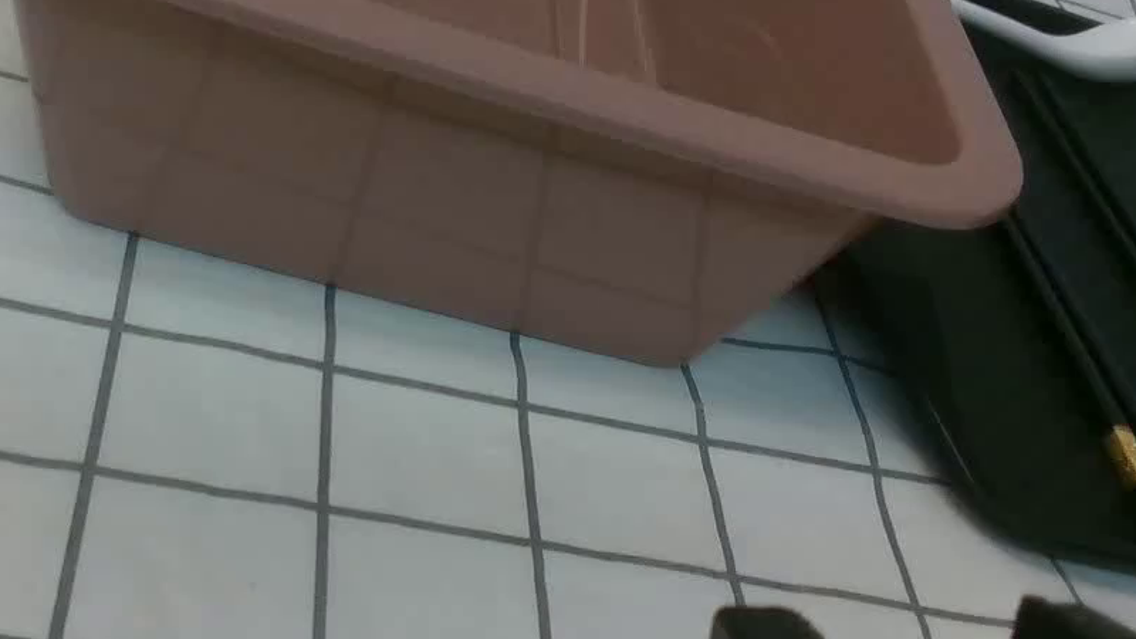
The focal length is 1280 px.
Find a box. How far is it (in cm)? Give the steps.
Pixel: (493, 223)
Endpoints: (37, 111), (1000, 111)
Apparent size = 1000 − 37 = 963 px
True size ≈ 20.7 cm
Depth = focal length × true size / apparent size = 1280 × 20.7 / 963 = 27.5 cm
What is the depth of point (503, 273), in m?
0.296
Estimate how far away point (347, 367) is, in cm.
29.4
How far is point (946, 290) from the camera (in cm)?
39.1
